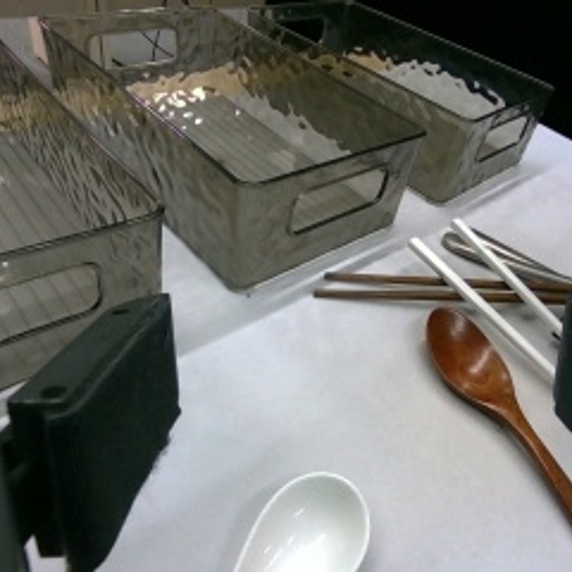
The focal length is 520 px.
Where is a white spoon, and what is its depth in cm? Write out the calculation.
Position in the image: (303, 525)
Endpoints: (256, 521), (368, 521)
Span in pixels = 368 - 256 = 112 px
Real span: about 4.4 cm
Distance = focal length * real span / span in pixels = 520 * 4.4 / 112 = 20.4 cm
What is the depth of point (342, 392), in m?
0.271
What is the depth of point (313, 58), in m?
0.451
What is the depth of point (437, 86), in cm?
53.0
